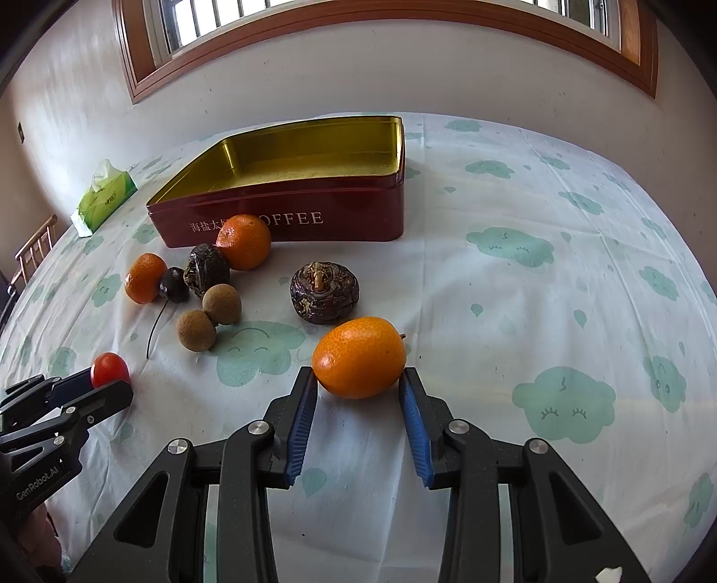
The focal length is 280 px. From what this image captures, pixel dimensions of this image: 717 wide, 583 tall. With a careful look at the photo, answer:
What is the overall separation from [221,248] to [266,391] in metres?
0.101

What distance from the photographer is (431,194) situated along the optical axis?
232 millimetres

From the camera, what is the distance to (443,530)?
0.083 metres

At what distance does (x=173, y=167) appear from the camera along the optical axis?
16.62 inches

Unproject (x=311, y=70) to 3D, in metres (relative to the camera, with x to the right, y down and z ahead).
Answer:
(-0.106, -0.542, 0.461)

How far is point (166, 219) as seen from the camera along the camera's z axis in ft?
0.644

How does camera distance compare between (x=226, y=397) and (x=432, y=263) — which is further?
(x=432, y=263)

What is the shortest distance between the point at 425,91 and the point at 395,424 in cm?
63.6

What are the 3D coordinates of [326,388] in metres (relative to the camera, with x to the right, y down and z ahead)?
(-0.013, 0.035, 0.112)

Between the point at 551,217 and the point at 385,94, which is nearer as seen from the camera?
the point at 551,217

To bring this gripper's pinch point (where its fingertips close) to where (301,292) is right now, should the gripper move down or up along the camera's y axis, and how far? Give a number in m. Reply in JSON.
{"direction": "up", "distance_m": 0.043}

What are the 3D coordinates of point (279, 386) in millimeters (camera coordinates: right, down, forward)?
(-39, 41, 133)

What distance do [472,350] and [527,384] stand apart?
0.118 ft

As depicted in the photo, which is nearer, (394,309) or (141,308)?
(394,309)

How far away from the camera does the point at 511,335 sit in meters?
0.138

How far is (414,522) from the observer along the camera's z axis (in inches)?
3.42

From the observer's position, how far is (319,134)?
0.933ft

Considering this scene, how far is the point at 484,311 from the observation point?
150mm

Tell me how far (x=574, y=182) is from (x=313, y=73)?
579mm

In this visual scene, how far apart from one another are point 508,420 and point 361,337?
82 mm

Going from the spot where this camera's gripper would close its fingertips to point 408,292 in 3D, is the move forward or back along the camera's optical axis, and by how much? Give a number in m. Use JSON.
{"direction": "forward", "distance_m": 0.034}

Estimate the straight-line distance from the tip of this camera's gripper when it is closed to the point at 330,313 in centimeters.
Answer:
3.8

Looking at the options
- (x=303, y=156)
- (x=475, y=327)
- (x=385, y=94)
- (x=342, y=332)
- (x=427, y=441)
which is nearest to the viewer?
(x=427, y=441)

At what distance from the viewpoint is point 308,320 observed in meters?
0.151

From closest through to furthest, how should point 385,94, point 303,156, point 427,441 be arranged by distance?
point 427,441 → point 303,156 → point 385,94

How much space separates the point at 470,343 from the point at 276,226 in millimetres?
154

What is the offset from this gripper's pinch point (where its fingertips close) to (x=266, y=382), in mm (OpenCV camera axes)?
(-48, 4, 5)
